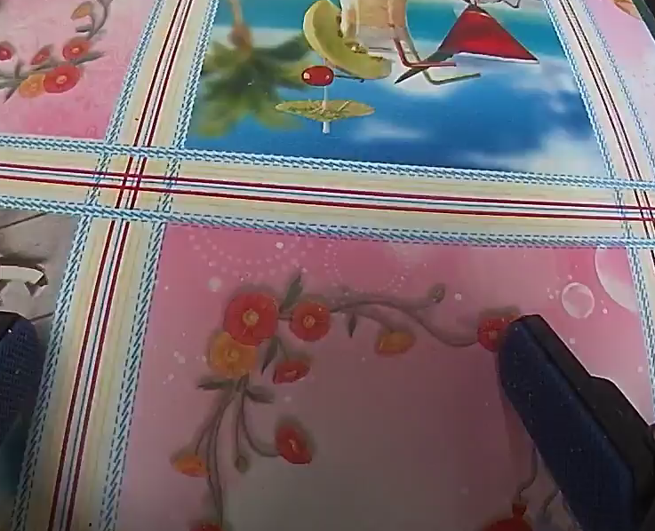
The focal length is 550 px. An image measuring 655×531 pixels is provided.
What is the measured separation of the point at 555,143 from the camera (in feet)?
0.493

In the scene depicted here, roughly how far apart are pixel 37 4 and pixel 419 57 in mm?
136

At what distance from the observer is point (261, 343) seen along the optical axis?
11.7 centimetres

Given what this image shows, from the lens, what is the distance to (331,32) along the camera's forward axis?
0.162m

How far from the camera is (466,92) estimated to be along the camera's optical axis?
0.510 feet

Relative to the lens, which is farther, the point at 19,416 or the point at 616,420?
the point at 19,416

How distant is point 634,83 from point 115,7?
0.186 meters

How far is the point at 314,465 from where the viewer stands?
0.350 ft

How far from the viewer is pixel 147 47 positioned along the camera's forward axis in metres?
0.152

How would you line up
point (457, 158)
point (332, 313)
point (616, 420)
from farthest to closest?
point (457, 158), point (332, 313), point (616, 420)

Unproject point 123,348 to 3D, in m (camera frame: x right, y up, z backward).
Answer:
(-0.043, -0.019, -0.113)

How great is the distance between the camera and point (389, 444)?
0.110 metres

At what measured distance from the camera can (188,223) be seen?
0.418ft

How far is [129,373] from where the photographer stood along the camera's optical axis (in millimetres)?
111

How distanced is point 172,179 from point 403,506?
0.094 m

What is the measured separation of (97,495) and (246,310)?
5.2cm

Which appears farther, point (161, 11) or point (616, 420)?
point (161, 11)

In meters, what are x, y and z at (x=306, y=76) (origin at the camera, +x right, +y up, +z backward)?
(-0.006, 0.055, -0.152)

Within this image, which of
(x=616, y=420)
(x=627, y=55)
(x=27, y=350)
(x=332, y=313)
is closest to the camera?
(x=616, y=420)

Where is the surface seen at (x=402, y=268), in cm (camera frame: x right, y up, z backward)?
(1.8, -0.1, -12.8)

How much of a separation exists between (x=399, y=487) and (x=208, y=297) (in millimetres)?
59

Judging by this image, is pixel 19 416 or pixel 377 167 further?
pixel 377 167

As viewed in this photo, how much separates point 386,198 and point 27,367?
0.305 ft
